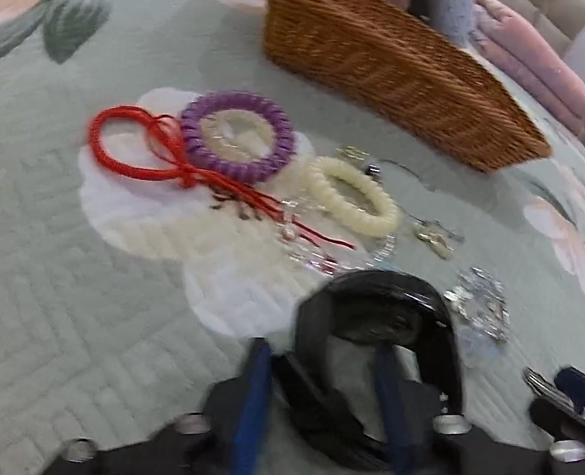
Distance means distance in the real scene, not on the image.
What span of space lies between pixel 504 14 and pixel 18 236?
150.9cm

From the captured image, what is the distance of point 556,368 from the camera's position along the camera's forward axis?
201 millimetres

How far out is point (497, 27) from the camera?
1098 mm

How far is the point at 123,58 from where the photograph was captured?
0.197 metres

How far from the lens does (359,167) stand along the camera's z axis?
0.229m

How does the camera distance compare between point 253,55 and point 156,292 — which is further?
point 253,55

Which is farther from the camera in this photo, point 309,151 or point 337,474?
point 309,151

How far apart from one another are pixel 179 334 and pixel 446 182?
233 mm

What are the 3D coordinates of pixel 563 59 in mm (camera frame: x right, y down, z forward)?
(1526, -1052, 1685)

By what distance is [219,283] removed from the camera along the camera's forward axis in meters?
0.140

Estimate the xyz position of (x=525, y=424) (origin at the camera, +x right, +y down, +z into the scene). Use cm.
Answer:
(11.9, 9.8, 16.1)

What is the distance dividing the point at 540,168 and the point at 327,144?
16.98 inches

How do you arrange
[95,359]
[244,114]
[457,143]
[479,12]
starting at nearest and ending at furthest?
[95,359], [244,114], [457,143], [479,12]

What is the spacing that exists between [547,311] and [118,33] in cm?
35.4

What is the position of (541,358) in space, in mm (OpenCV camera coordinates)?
(154, 75, 200)

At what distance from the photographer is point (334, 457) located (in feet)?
0.364

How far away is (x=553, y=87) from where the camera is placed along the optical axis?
3.858ft

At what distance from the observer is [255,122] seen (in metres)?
0.213

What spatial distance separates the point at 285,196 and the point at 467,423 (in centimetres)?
13.4

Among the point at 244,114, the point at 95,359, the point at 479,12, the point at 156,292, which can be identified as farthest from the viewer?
the point at 479,12

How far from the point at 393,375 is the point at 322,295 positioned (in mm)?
32

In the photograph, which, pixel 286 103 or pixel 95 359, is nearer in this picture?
pixel 95 359

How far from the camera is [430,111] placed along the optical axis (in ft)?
0.927
